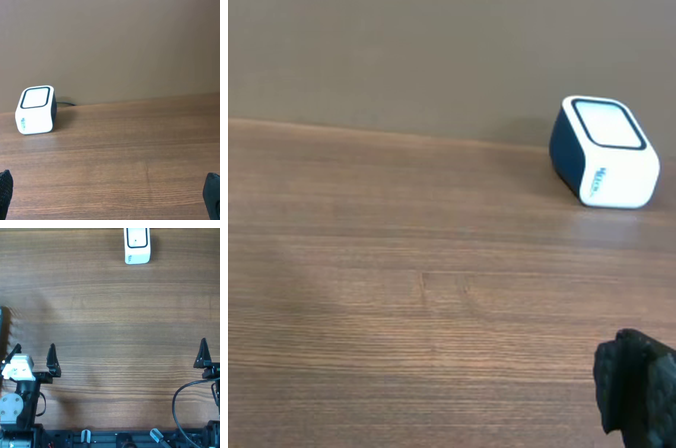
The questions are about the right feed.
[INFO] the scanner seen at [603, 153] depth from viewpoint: 50.3 cm
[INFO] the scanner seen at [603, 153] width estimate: 11.6 cm
